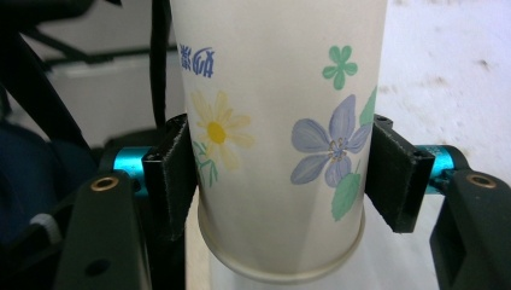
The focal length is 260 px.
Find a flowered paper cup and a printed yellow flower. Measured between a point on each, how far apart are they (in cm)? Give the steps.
Flowered paper cup: at (279, 57), depth ≈ 6.2 cm
Printed yellow flower: at (221, 123), depth ≈ 7.2 cm
Offset across the image ≈ 2.1 cm
Depth offset = 7.2 − 6.2 = 1.0 cm
Straight-line distance = √(offset across the image² + depth offset²) = √(2.1² + 1.0²) = 2.3 cm
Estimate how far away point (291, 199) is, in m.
0.076
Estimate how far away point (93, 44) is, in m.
1.550
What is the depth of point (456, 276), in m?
0.060
